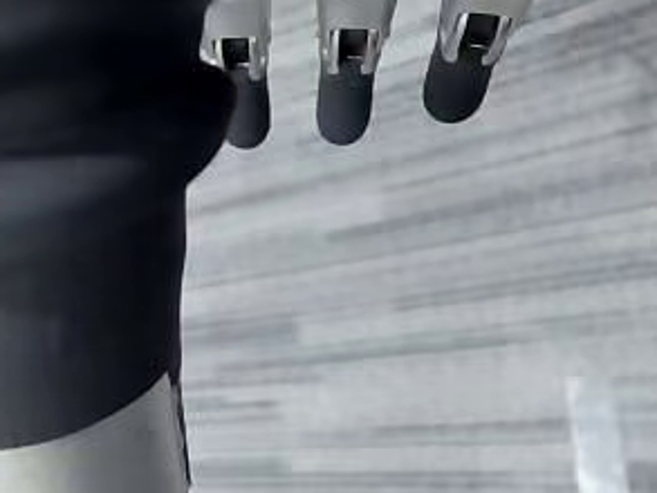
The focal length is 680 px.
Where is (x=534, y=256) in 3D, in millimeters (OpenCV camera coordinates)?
(175, 10, 597)

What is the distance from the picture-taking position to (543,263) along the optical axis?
23.38 inches

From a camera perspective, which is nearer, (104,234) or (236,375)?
(104,234)

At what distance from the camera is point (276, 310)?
2.287 ft

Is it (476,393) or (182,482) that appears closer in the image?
(182,482)

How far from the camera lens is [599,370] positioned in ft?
1.854

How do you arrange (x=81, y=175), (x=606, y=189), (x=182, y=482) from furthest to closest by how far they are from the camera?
(x=606, y=189) > (x=182, y=482) > (x=81, y=175)

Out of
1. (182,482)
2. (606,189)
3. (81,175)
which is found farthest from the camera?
(606,189)

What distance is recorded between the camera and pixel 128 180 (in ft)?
0.204

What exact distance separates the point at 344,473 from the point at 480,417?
14.4cm

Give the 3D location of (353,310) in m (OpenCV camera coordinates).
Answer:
(0.023, 0.063, 0.659)

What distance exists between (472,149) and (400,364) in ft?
0.678

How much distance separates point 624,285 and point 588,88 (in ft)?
0.550

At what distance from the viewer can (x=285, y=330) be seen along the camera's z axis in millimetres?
689

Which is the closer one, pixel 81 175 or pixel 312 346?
pixel 81 175

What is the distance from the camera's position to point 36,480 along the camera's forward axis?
10.6 centimetres

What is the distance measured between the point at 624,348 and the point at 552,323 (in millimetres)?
57

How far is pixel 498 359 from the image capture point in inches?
23.55

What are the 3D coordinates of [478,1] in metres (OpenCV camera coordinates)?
(0.028, -0.046, 0.134)

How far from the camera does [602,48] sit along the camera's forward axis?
0.596 m

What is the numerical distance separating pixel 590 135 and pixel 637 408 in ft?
0.741

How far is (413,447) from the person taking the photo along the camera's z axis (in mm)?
618

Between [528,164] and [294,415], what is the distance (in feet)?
1.061
